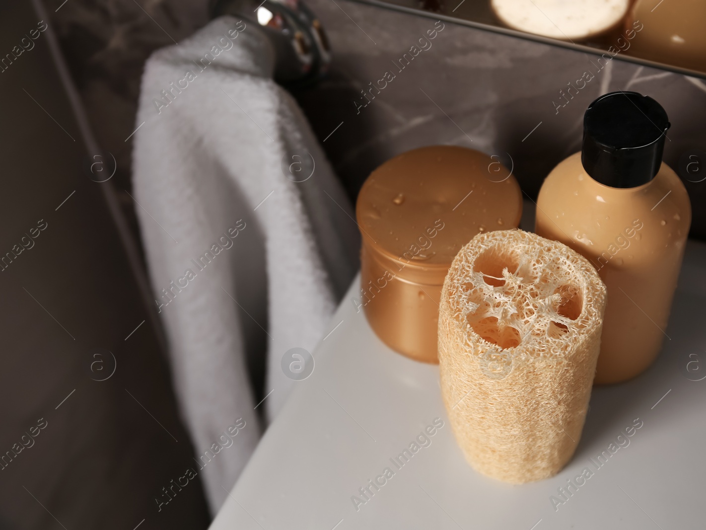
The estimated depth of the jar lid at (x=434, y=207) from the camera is 473mm.
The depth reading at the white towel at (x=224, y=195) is 583mm.
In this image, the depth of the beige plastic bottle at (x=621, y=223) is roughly 412mm.
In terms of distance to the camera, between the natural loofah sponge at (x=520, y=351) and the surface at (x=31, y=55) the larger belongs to the surface at (x=31, y=55).
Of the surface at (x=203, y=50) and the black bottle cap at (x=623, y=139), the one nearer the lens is the black bottle cap at (x=623, y=139).
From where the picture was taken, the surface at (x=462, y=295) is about 404mm away.
